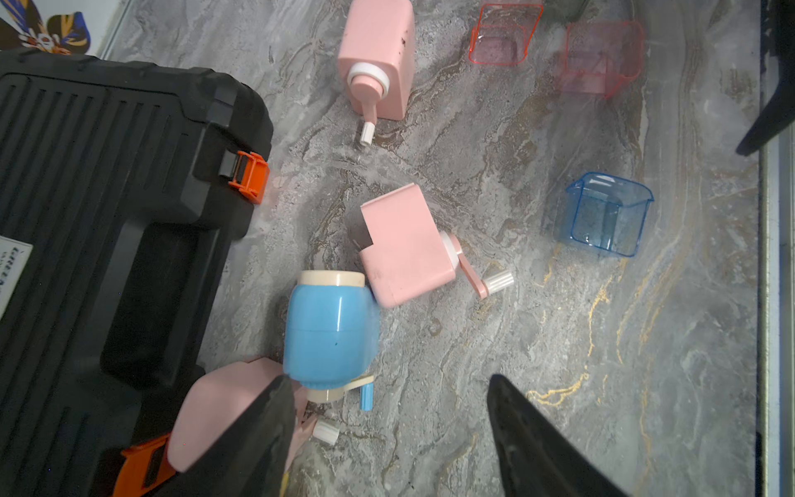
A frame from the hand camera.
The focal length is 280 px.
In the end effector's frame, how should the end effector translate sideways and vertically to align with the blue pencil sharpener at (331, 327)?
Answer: left 3.8 centimetres, then down 4.1 centimetres
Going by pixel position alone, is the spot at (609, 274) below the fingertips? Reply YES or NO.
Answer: NO
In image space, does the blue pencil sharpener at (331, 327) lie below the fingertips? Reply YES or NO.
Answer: NO
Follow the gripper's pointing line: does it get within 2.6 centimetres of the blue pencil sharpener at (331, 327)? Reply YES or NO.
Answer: NO
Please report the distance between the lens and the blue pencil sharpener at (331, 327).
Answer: 17.7 centimetres
